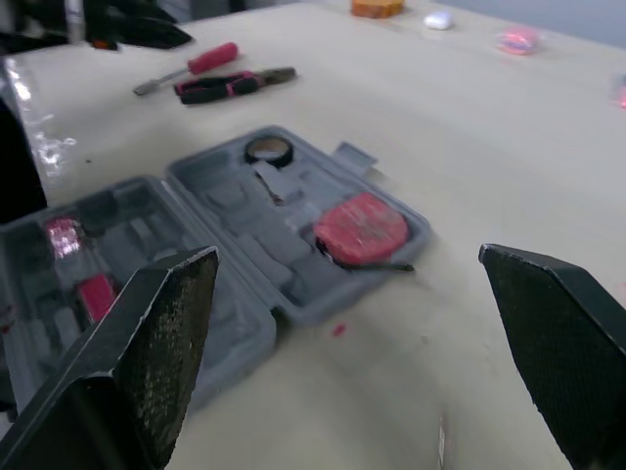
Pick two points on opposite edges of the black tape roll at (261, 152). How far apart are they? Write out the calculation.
Physical size ≈ 4.3 cm
Edge pixels: (245, 152), (292, 152)
Apparent size = 292 - 245 = 47 px
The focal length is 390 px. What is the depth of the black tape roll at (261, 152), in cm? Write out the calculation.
Depth = focal length × physical size / apparent size = 390 × 4.3 / 47 = 35.7 cm
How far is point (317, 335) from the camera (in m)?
0.220
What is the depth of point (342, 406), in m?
0.191
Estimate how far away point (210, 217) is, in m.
0.274
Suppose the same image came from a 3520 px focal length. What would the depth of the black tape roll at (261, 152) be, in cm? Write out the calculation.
Depth = focal length × physical size / apparent size = 3520 × 4.3 / 47 = 322.0 cm
